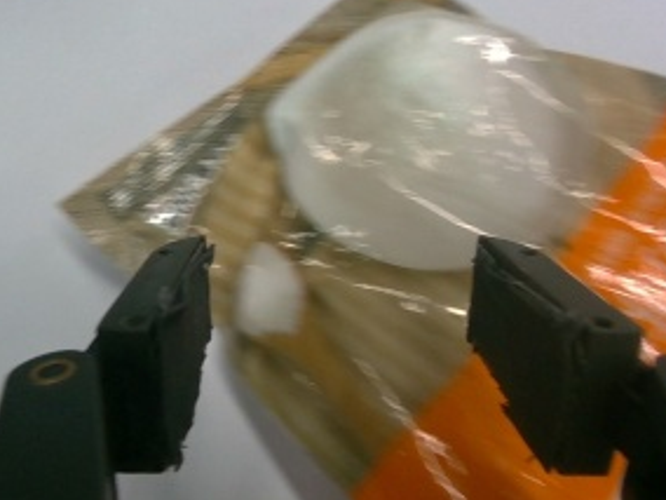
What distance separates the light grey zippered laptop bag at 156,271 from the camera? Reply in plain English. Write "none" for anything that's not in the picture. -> none
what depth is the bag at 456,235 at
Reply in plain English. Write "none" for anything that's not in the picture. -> 13.3 cm, roughly.
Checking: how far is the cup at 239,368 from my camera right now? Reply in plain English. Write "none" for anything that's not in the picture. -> none
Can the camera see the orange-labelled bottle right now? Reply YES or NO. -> NO
